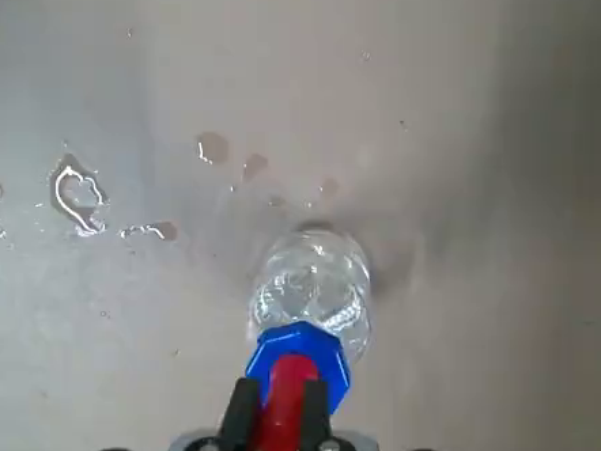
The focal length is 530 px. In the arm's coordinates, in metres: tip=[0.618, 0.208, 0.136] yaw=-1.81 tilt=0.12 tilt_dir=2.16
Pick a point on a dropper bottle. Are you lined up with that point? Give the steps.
Dropper bottle: pixel (309, 284)
Where the gripper would land: (284, 405)
Offset right in the picture: about 0.002 m
Offset up in the picture: about 0.015 m
Picture right, in the arm's axes = (cos(yaw), sin(yaw)) = (cos(-1.81), sin(-1.81)) = (-0.237, -0.972)
Picture up, in the arm's axes = (-sin(yaw), cos(yaw)) = (0.972, -0.237)
Move = offset right * picture right + offset up * picture up = 0.002 * (-0.237, -0.972) + 0.015 * (0.972, -0.237) = (0.014, -0.005) m
Goal = tip + move = (0.618, 0.208) + (0.014, -0.005) = (0.632, 0.203) m
Distance to move = sqrt(0.014^2 + (-0.005)^2) = 0.015 m
Lined up (within 0.02 m)? 0.015 < 0.02, so yes
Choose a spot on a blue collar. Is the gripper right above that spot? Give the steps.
Blue collar: pixel (327, 352)
Where the gripper would land: (284, 405)
Offset right in the picture: about 0.011 m
Offset up in the picture: about 0.007 m
Picture right, in the arm's axes = (cos(yaw), sin(yaw)) = (cos(-1.81), sin(-1.81)) = (-0.237, -0.972)
Picture up, in the arm's axes = (-sin(yaw), cos(yaw)) = (0.972, -0.237)
Move = offset right * picture right + offset up * picture up = 0.011 * (-0.237, -0.972) + 0.007 * (0.972, -0.237) = (0.004, -0.012) m
Goal = tip + move = (0.618, 0.208) + (0.004, -0.012) = (0.622, 0.196) m
Distance to move = sqrt(0.004^2 + (-0.012)^2) = 0.013 m
Lined up (within 0.02 m)? 0.013 < 0.02, so yes
